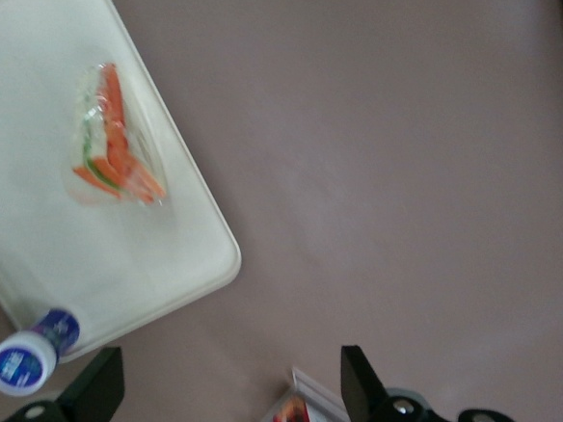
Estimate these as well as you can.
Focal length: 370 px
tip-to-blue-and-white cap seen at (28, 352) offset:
Left by 0.208 m; down by 0.093 m; forward by 0.180 m
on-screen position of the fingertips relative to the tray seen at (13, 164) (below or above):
Below
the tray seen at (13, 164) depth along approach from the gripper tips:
0.253 m
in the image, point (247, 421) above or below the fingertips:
Below
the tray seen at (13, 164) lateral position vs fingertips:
Left by 0.255 m
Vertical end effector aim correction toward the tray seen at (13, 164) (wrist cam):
Up
